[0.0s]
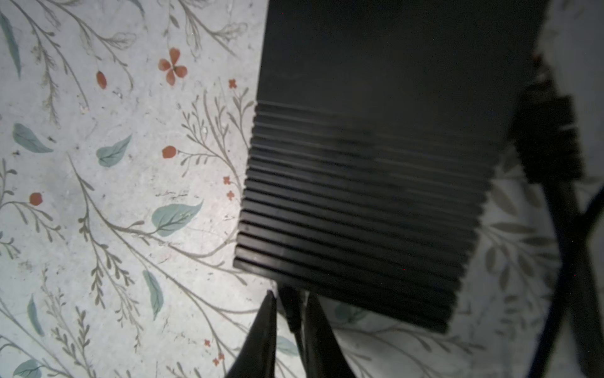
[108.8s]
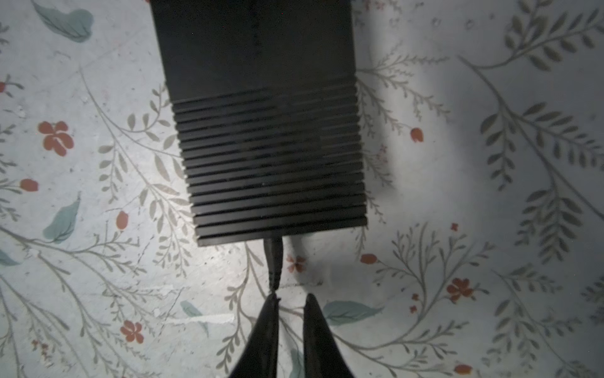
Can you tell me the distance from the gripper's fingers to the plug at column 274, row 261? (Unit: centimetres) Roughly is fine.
It's 2 cm.
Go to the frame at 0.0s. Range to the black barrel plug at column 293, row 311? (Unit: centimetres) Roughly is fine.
9 cm, roughly.
